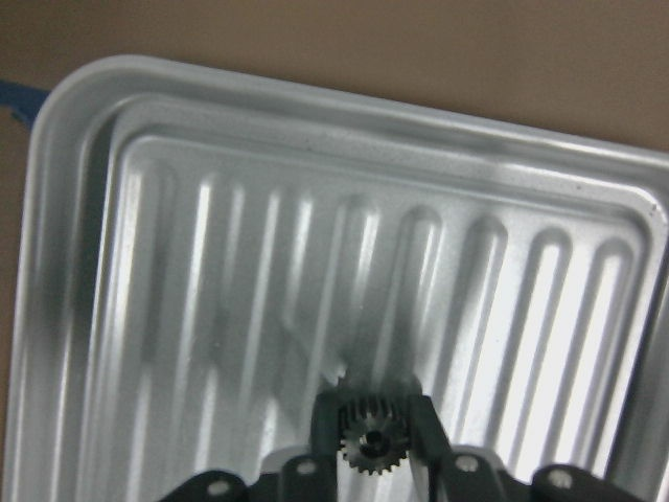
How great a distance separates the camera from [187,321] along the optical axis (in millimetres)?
149

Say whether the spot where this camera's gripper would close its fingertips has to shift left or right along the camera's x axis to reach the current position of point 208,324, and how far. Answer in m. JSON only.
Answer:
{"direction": "left", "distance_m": 0.051}

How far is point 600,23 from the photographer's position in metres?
0.143

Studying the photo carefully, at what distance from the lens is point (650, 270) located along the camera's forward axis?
0.153 m

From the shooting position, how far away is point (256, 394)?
0.154 meters

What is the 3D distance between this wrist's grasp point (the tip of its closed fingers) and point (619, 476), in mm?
85

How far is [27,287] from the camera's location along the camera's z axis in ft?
0.452

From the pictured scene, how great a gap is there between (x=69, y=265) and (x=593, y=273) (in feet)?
0.523

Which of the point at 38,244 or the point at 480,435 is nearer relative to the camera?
the point at 38,244

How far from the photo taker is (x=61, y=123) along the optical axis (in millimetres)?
131

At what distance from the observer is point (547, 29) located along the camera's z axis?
143 mm

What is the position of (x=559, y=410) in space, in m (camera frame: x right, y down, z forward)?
(0.073, 0.052, 0.158)

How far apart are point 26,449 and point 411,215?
0.448 feet

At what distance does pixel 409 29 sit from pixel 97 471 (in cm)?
16.7

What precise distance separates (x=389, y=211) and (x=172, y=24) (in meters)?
0.082

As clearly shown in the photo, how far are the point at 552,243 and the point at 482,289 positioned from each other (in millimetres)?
26

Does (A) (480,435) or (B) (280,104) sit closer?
(B) (280,104)

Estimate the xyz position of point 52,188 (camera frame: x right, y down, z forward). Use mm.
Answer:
(-79, -17, 135)

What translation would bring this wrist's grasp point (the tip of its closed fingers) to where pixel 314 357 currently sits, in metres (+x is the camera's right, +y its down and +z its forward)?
(-0.019, -0.024, -0.008)

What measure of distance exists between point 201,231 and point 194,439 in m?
0.067

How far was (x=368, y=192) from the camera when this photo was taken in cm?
14.5

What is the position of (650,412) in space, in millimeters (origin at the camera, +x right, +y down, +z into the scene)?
(103, 53, 158)

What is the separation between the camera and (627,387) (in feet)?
0.518
